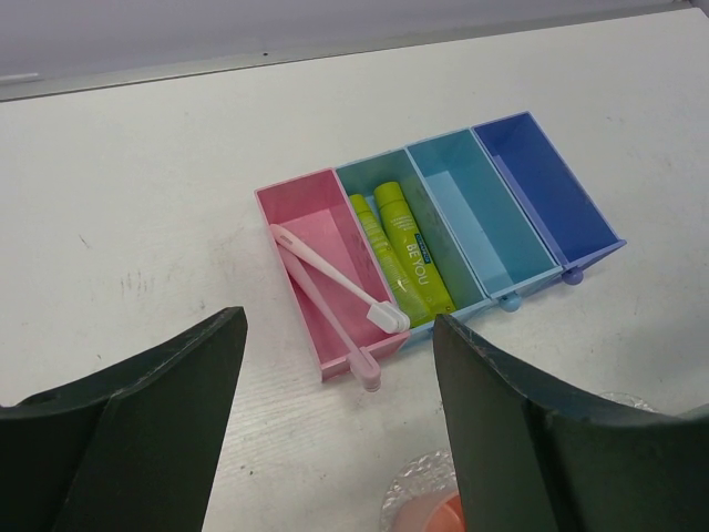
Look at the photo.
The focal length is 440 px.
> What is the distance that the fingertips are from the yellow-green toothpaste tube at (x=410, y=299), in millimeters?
254 mm
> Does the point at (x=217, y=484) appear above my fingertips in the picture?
no
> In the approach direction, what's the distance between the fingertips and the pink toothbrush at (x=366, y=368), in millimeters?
59 mm
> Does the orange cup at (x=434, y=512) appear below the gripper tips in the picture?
yes
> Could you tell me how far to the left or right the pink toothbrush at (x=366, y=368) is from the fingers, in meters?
right by 0.014 m
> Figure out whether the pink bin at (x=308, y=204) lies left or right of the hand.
left
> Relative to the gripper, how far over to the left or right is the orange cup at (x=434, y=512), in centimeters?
right by 5.1 cm
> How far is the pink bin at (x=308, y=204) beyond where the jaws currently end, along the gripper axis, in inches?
9.5 in
